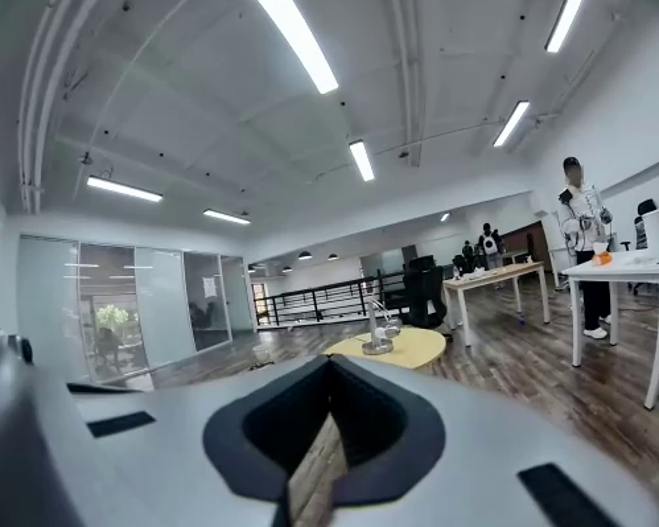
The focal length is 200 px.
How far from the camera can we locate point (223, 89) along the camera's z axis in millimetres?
1971

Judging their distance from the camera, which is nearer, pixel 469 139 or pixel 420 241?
pixel 469 139

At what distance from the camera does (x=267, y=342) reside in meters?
4.165

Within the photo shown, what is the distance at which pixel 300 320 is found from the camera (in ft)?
19.060

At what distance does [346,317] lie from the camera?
201.03 inches

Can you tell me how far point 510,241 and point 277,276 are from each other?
7297 millimetres

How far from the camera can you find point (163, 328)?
3.256 metres

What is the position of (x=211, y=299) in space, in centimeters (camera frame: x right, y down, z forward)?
(-292.9, 90.3, 453.1)

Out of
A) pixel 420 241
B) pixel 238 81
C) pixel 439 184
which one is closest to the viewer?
pixel 238 81

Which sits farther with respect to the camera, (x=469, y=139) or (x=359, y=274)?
(x=359, y=274)

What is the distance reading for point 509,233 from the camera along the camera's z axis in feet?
14.682

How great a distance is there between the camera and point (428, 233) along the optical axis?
207.81 inches

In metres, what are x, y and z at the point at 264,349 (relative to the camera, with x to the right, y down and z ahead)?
(-1.034, 1.381, 2.984)

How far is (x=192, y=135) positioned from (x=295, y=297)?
472.8 cm

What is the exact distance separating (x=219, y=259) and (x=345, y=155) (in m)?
4.118

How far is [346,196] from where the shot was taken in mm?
4888

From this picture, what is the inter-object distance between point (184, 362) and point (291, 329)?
267.8 cm

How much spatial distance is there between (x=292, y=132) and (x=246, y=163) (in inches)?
48.12

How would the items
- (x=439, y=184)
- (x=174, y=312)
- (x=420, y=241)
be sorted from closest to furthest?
(x=174, y=312), (x=439, y=184), (x=420, y=241)

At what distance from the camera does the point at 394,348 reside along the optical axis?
88.8cm

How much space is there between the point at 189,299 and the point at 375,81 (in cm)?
543.2

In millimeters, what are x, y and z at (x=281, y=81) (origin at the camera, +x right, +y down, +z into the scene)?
(-640, -2449, 2068)

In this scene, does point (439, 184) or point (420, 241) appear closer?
point (439, 184)
